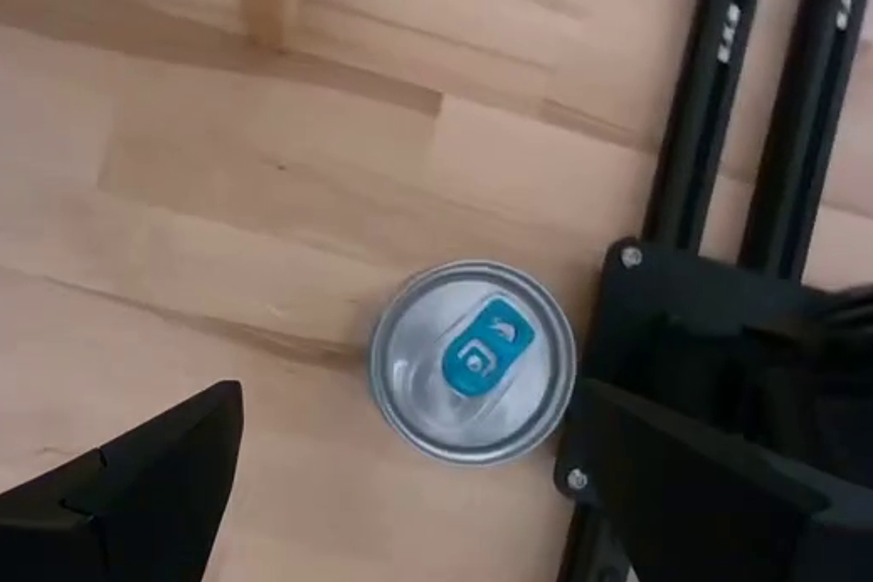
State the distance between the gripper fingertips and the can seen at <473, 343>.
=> 13.9 cm
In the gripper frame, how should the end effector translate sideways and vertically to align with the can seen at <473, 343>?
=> right by 3.9 cm; down by 4.5 cm
